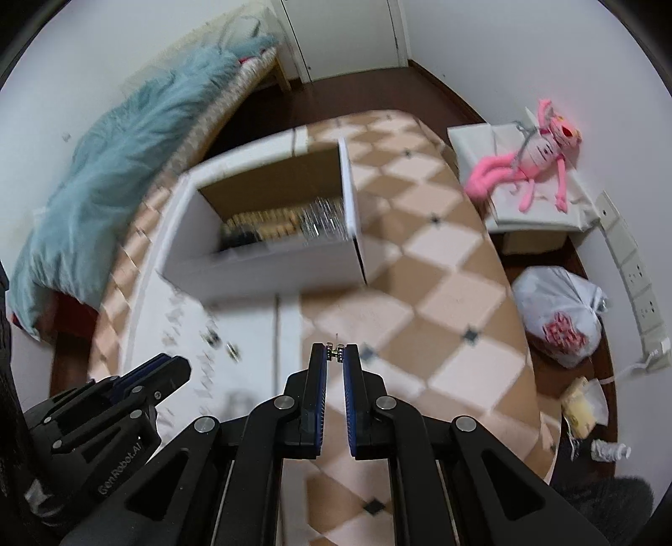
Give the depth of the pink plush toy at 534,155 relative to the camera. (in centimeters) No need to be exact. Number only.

47

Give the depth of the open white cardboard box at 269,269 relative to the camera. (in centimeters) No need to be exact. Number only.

19

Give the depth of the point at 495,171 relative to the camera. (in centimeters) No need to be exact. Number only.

53

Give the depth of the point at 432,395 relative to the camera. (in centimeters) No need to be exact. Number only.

16

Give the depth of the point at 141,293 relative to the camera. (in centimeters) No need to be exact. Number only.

29

